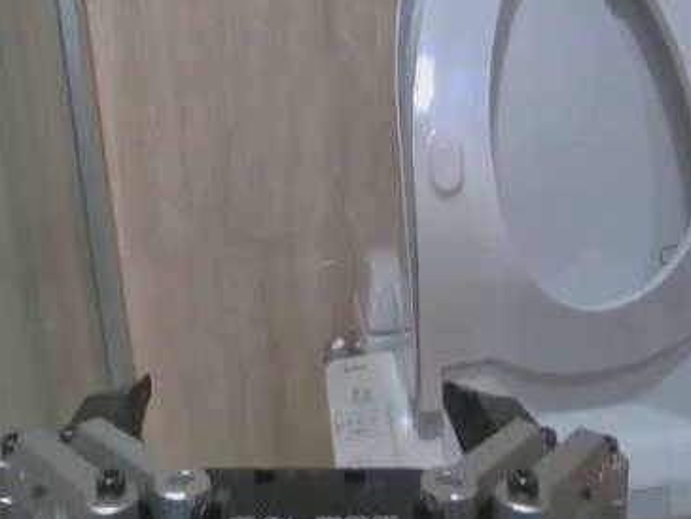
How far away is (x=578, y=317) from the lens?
2.086ft

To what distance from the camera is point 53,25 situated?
2.700 ft

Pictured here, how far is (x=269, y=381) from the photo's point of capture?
37.97 inches

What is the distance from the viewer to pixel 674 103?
69.0cm

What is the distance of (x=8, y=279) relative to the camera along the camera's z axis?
730 mm

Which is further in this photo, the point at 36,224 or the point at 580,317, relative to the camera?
the point at 36,224

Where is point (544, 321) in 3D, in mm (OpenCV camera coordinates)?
(191, 44, 634)

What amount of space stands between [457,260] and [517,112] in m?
0.153

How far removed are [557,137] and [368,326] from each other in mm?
276

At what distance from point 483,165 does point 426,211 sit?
6.5cm

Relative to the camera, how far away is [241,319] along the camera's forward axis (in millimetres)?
955

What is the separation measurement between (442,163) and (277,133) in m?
0.377

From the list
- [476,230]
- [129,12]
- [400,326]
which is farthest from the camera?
[129,12]

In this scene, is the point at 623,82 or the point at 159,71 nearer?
the point at 623,82

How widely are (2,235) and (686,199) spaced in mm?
784

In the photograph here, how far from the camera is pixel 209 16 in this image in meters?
0.887

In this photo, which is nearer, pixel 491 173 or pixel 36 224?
pixel 491 173

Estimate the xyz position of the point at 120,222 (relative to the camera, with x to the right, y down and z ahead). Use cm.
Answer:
(-35.3, -4.3, 92.5)

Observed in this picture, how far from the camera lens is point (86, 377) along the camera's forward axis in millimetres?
849

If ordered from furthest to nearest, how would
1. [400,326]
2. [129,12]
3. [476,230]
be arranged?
[129,12], [400,326], [476,230]

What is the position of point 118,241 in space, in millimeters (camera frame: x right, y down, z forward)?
(-357, -21, 928)

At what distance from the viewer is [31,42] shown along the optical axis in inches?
31.16

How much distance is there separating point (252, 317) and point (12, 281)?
35.3 cm
